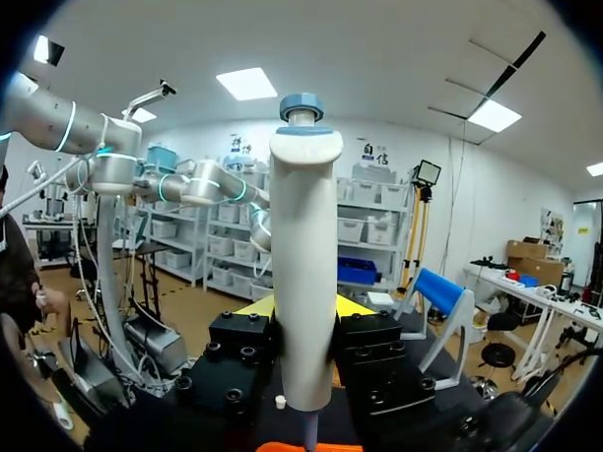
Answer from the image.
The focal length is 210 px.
The extra depth of the spot at (464, 191) over the spot at (287, 63) is 68cm.
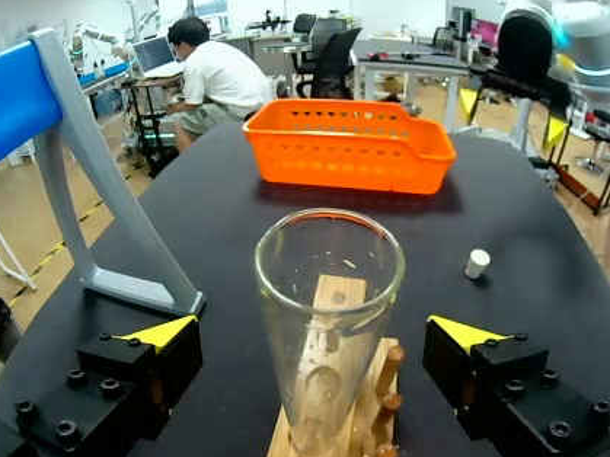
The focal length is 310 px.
The extra depth of the spot at (93, 3) over the spot at (240, 108) is 147cm.
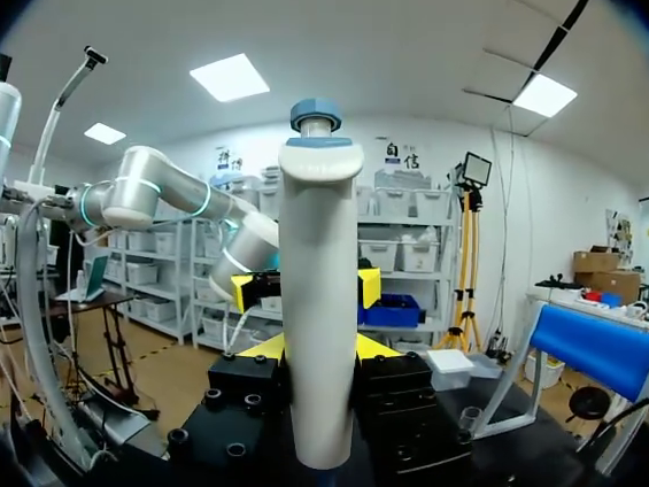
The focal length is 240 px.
The extra depth of the spot at (384, 80) over the spot at (207, 55) is 42cm.
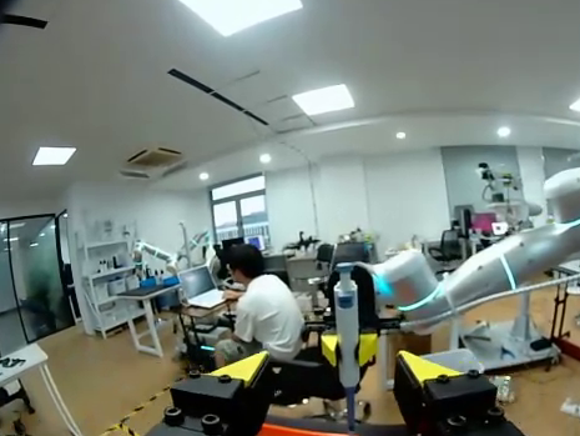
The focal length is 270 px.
The extra depth of the spot at (187, 206) over the spot at (258, 138) is 194cm.
